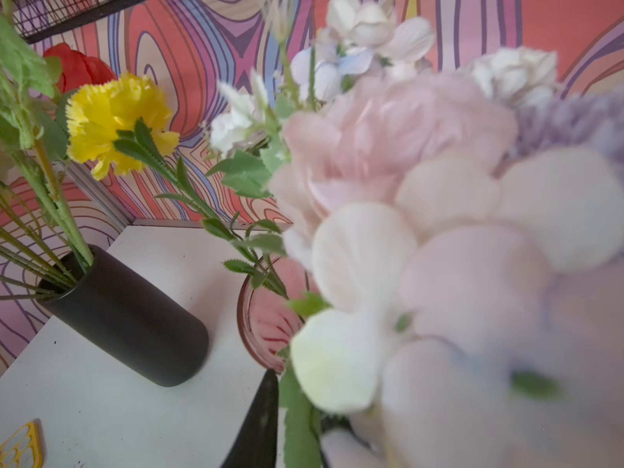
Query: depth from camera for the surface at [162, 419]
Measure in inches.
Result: 13.9 in
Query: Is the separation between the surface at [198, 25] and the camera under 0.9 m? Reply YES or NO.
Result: YES
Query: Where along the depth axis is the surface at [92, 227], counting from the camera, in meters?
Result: 0.659 m
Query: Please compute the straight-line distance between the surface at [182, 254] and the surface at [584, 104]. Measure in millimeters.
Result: 613 mm
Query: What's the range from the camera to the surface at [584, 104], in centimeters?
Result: 7.1 cm
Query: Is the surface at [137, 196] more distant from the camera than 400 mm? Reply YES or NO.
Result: YES
